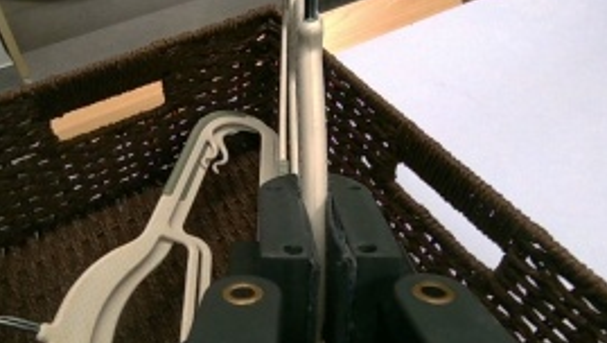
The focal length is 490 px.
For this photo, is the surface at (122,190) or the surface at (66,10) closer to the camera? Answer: the surface at (122,190)
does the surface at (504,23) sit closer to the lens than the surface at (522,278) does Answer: no
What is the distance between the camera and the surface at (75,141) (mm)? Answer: around 315 mm
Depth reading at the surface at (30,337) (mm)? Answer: around 287 mm
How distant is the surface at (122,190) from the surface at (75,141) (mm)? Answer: around 62 mm
